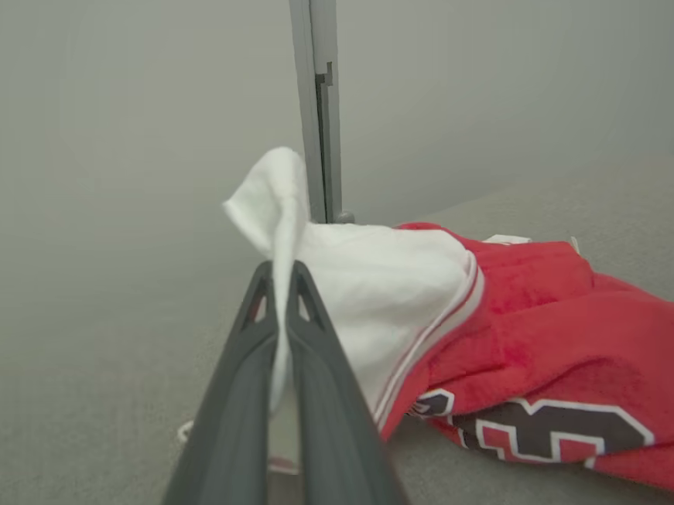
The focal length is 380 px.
[request] How far is point <33, 436> from me, looking through this camera?
A: 8.6 inches
B: 15.9 inches
[reply] A
[request] How far is point <607, 337> from me, looking through this camera?
A: 4.3 inches
B: 24.7 inches
C: 7.6 inches
D: 13.7 inches
[reply] C
[request] How far is point <554, 130> from me, looking through this camera?
A: 7.6 inches
B: 31.8 inches
C: 64.9 inches
D: 15.5 inches
[reply] B
[request] How far is point <394, 327> from me, looking through this camera?
A: 12.4 inches
B: 6.1 inches
[reply] B
